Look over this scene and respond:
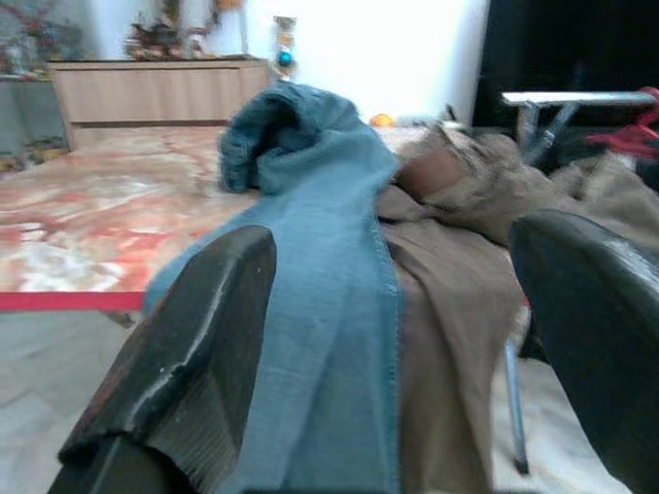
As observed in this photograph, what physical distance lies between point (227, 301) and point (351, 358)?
0.23 metres

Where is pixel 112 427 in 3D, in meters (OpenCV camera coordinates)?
(-0.034, 0.030, 0.065)

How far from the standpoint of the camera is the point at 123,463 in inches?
2.58

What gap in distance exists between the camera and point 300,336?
27.6 cm

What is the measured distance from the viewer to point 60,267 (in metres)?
0.33

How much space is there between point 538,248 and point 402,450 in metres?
0.31

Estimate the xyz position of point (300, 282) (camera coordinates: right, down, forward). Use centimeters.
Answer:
(-1.9, 2.8, 28.4)

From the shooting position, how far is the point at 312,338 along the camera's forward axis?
0.903 feet

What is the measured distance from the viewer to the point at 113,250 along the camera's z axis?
359 mm

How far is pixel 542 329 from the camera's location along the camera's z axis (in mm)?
90

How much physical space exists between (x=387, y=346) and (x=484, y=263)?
9.7 cm

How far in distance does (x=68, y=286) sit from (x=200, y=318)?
0.30 meters

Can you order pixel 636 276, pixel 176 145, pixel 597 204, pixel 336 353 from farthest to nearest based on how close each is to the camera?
pixel 176 145 > pixel 597 204 > pixel 336 353 > pixel 636 276

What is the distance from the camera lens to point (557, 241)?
8.3 centimetres

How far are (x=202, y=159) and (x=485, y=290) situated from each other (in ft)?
1.86

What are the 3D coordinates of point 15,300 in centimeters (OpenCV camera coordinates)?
(-22.3, 4.2, 29.6)

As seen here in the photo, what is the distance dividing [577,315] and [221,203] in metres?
0.44

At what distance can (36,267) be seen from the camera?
0.33 meters

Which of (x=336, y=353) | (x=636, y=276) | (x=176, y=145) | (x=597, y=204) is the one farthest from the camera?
(x=176, y=145)

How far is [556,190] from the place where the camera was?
0.37 metres

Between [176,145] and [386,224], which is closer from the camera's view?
[386,224]
